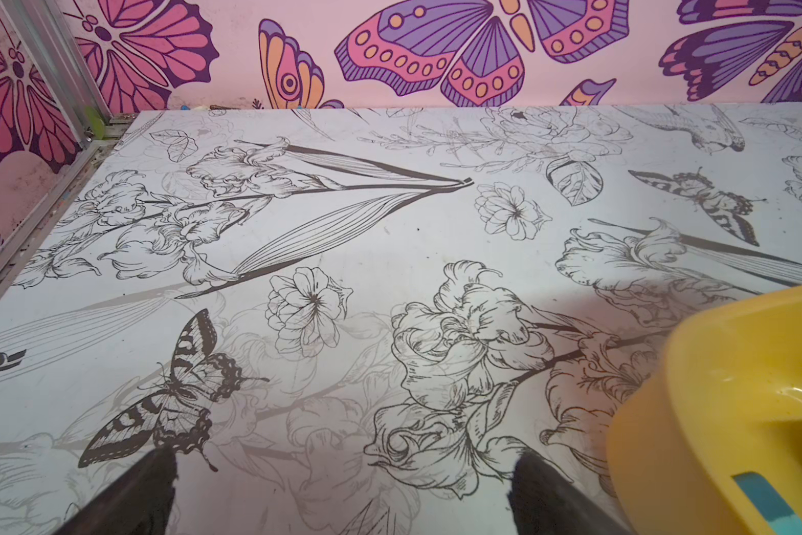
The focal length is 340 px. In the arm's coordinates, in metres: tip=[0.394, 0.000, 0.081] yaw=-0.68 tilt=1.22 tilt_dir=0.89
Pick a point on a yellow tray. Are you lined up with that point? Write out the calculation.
Yellow tray: pixel (743, 403)
Spot straight below the gripper: (353, 526)
Gap right in the image ≈ 0.199 m
Gap up in the image ≈ 0.045 m
Image right, in the arm's axes = (cos(yaw), sin(yaw)) = (cos(-0.68), sin(-0.68)) = (0.778, -0.629)
Image up, in the arm's axes = (-sin(yaw), cos(yaw)) = (0.629, 0.778)
Move = gap right × image right + gap up × image up = 0.199 × (0.778, -0.629) + 0.045 × (0.629, 0.778) = (0.183, -0.090) m
Goal = tip + move = (0.394, 0.000) + (0.183, -0.090) = (0.577, -0.090) m
Distance to move = √(0.183² + (-0.090)²) = 0.204 m
Lined up (within 0.02 m)? 0.204 ≥ 0.02, so no
